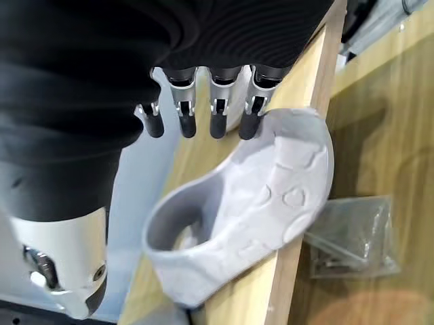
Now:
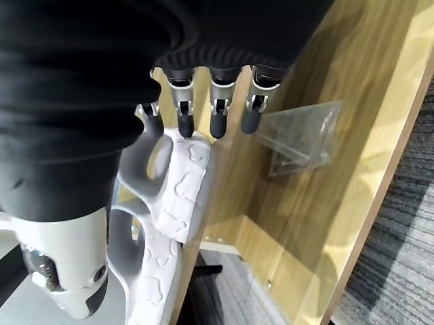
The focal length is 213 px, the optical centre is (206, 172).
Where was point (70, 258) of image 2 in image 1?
on the gripper
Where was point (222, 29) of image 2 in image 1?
on the gripper
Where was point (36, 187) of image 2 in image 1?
on the gripper
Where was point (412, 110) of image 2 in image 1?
out of view
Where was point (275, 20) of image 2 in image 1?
on the gripper
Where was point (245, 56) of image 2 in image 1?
on the gripper
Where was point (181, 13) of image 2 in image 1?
on the gripper
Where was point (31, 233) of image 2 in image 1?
on the gripper
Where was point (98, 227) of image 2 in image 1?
on the gripper
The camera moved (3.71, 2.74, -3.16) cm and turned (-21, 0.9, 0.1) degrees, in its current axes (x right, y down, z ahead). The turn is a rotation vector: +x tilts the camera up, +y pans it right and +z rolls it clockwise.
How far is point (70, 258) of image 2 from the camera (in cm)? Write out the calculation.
Same point in image 1: it moves with the camera, so can't triangulate
Estimated depth ≈ 7.1 cm
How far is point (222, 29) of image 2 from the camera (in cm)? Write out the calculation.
Same point in image 1: it moves with the camera, so can't triangulate
Estimated depth ≈ 6.1 cm
